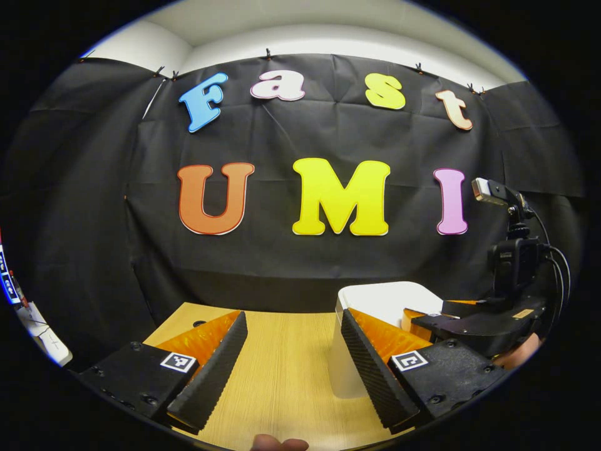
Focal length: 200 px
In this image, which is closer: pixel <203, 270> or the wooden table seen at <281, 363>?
the wooden table seen at <281, 363>

